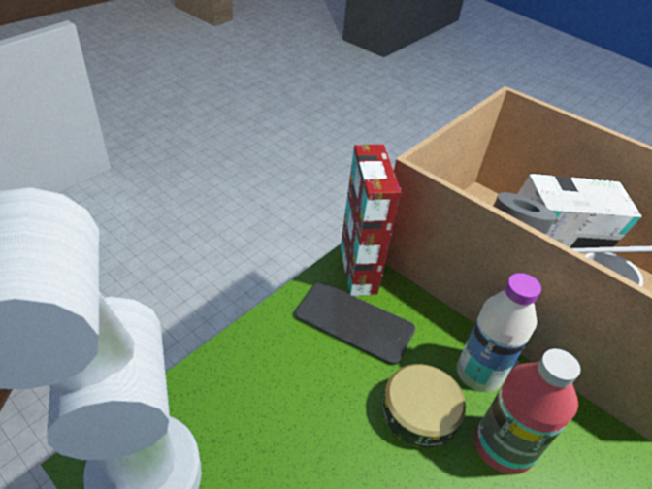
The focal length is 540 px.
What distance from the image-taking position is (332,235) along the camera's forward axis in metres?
1.919

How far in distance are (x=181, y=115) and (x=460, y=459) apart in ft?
7.011

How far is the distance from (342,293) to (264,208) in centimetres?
132.0

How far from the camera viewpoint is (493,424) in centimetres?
54.6

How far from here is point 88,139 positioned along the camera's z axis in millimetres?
1940

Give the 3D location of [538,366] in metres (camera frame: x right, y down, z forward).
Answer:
(0.187, 0.107, 0.493)

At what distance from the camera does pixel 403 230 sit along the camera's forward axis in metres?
0.712

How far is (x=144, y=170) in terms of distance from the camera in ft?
6.885

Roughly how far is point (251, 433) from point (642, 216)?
0.586 m

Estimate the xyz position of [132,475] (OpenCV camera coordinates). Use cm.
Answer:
(-16.6, 19.8, 45.2)

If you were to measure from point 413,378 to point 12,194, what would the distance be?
1.446 ft

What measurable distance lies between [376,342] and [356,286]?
0.268 ft

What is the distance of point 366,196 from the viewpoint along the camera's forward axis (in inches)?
23.95

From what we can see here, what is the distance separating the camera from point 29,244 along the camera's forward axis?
28.7cm

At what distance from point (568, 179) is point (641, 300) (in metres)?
0.222

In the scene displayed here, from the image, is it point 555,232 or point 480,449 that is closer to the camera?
point 480,449

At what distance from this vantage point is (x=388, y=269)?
0.762 metres

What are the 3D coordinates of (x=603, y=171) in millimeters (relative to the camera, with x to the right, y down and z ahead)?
(374, -99, 764)

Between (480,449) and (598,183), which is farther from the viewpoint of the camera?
(598,183)

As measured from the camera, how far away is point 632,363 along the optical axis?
57.9cm
